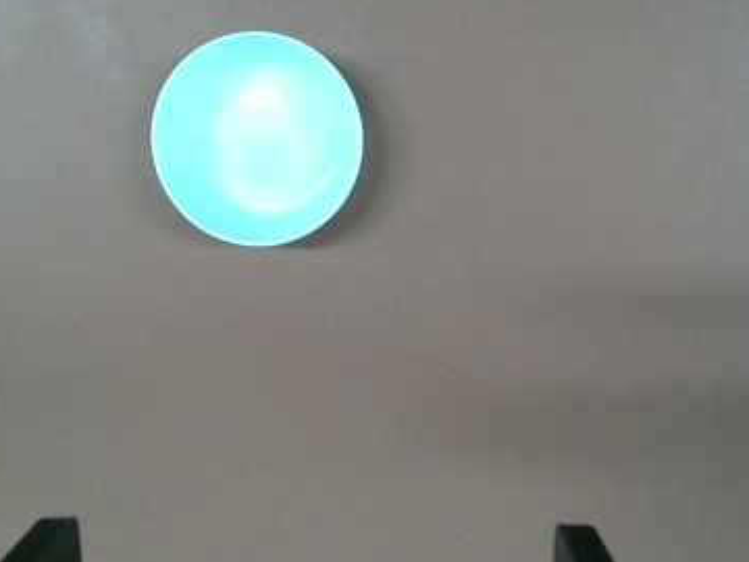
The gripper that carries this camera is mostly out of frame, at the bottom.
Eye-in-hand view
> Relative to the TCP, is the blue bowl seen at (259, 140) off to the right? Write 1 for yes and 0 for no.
0
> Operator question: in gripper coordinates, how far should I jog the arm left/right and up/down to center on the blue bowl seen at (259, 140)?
5.8 centimetres left; 8.7 centimetres up
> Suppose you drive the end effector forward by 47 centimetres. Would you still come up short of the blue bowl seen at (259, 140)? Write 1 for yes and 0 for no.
0
